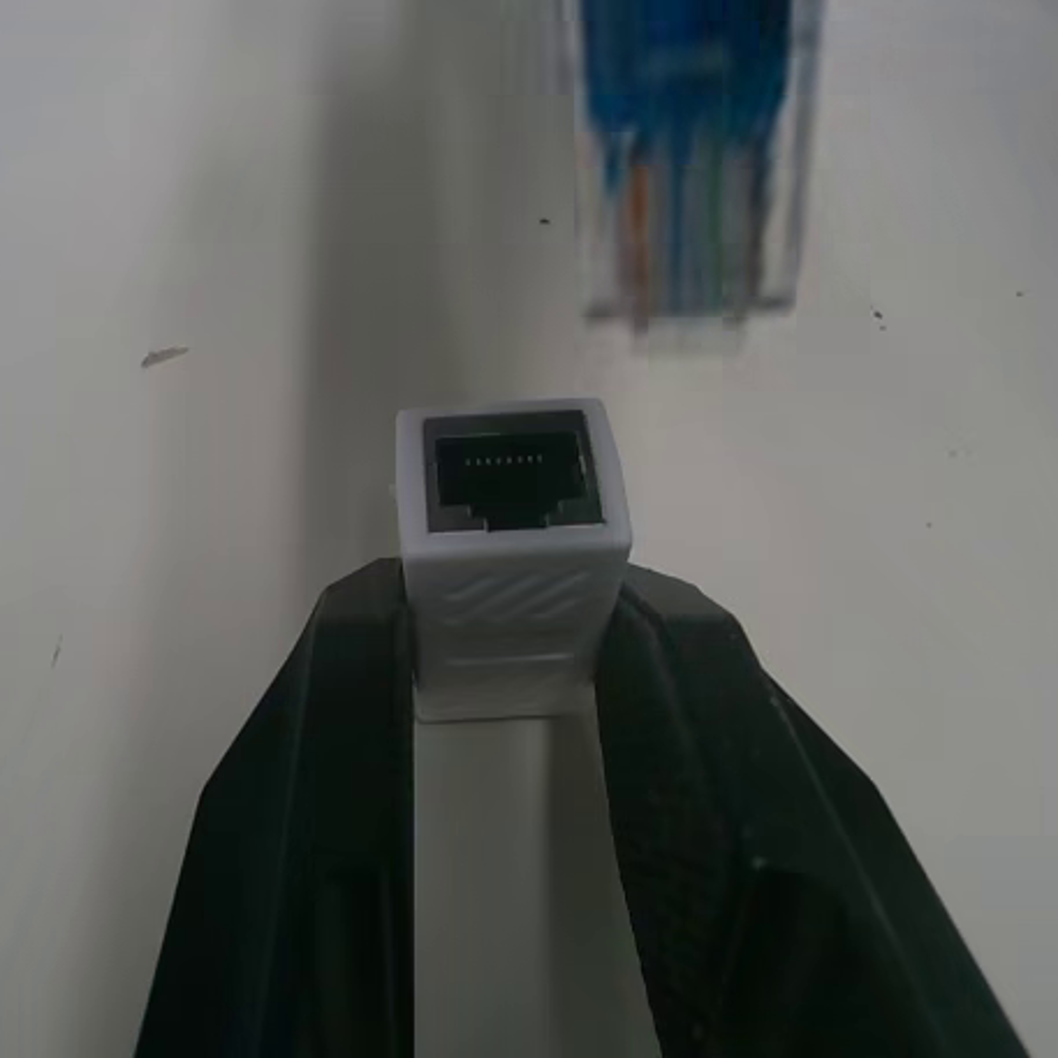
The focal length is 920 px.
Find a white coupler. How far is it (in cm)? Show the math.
Location: (512, 545)
Edge pixels: (404, 569), (628, 552)
Size in pixels = sqrt((628 - 404)^2 + (569 - 552)^2) = 225 px
Real size: about 2.0 cm
Distance = focal length * real size / size in pixels = 920 * 2.0 / 225 = 8.2 cm
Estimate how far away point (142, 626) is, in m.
0.113
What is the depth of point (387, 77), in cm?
16.5
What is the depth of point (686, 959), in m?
0.068
